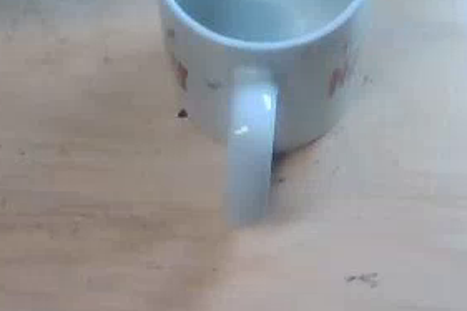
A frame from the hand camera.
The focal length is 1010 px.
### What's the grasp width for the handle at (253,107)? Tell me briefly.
About 1.6 centimeters across.

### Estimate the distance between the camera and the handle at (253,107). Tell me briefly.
35.2 centimeters from the camera.

